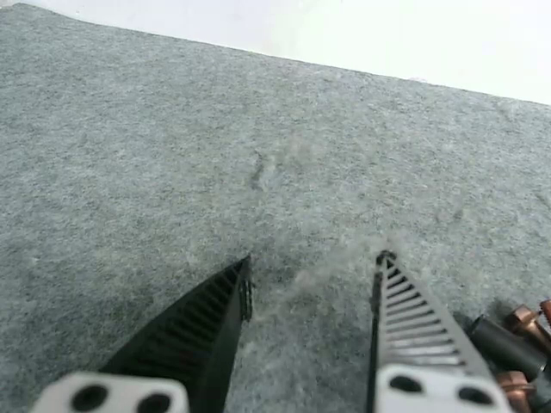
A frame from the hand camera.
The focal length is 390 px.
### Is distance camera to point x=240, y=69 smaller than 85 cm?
yes

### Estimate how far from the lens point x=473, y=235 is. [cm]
26.4

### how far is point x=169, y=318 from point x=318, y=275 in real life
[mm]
144

